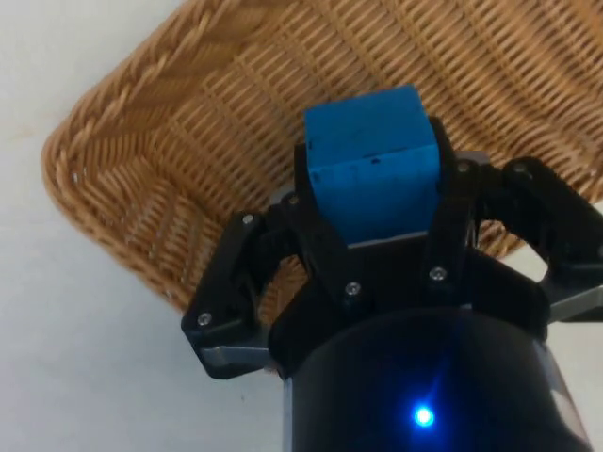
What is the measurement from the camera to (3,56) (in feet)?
1.013

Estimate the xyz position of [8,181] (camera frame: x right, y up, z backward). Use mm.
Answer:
(-179, 33, -351)

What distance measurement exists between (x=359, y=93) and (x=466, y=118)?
2.29 inches

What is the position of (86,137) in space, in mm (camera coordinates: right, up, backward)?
(-100, 46, -267)

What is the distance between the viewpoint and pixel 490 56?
282 millimetres

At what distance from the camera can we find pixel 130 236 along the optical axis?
0.982 ft

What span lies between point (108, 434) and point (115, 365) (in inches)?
3.27

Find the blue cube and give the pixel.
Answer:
(372, 165)

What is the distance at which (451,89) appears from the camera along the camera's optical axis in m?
0.292

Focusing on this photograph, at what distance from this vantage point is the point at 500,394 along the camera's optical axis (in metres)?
0.103

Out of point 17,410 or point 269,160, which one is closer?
point 269,160

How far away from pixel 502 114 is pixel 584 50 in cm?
4.7

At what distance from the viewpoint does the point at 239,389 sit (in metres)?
0.447

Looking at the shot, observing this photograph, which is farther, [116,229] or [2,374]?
[2,374]

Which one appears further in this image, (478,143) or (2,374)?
(2,374)

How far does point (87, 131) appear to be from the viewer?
0.265 m

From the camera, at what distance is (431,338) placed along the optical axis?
0.375 ft

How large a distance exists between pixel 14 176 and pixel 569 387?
0.413m
